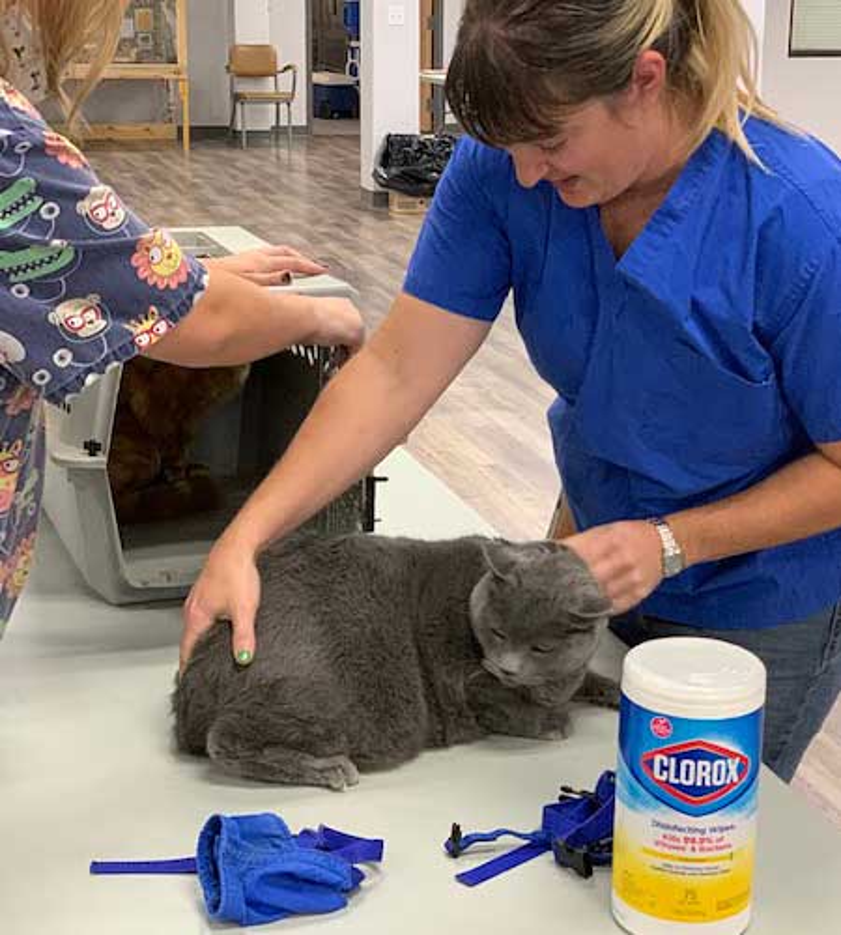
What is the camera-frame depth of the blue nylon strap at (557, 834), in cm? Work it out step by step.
Edges: (444, 849), (615, 789)
Actual span parallel to the image plane ~ 12.5 cm
Span in pixels = sqrt((615 - 444)**2 + (849 - 789)**2) = 181 px
Focal length ~ 1380 px
Depth = focal length * actual span / span in pixels = 1380 * 12.5 / 181 = 95.3 cm
